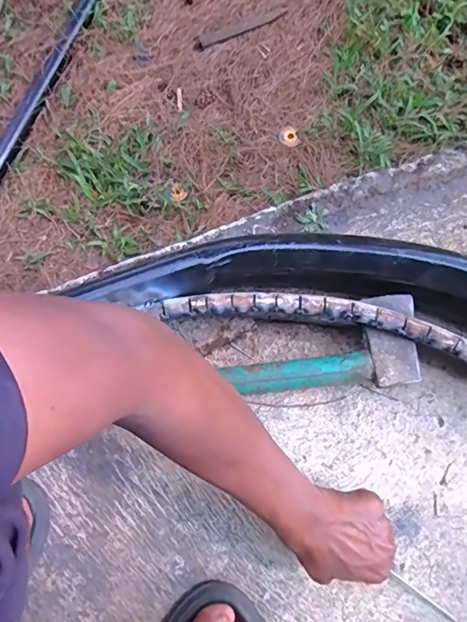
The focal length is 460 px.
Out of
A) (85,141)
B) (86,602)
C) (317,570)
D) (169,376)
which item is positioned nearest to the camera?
(169,376)

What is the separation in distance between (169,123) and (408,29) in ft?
2.180

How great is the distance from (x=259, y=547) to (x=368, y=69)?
1.134 metres

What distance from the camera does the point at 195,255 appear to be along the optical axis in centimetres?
46.4

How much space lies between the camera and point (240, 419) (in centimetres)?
30.8

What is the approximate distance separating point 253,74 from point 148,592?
3.736 ft

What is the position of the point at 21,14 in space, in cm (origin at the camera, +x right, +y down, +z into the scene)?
(-58.1, -81.3, 126.2)

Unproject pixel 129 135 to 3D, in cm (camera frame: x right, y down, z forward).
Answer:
(-25.1, -42.4, 111.1)

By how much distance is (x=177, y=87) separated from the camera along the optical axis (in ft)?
3.817

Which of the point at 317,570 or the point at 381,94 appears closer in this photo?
the point at 317,570

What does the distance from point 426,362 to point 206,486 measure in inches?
11.40

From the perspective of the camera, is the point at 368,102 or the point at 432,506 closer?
the point at 432,506

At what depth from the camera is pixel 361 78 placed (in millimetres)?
1158

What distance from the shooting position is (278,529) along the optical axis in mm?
361

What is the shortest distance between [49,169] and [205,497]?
2.978 feet

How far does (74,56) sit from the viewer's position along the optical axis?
117.9 centimetres

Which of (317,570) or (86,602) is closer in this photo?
(317,570)

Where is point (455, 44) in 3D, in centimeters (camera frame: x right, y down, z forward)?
(56.8, -68.2, 117.7)

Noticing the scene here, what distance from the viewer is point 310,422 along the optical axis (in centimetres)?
52.4

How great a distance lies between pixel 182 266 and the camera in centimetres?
46.3

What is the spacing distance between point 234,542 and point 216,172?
2.732 feet

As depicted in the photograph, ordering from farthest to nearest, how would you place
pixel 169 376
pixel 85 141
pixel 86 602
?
pixel 85 141 → pixel 86 602 → pixel 169 376

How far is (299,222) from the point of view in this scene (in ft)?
1.869
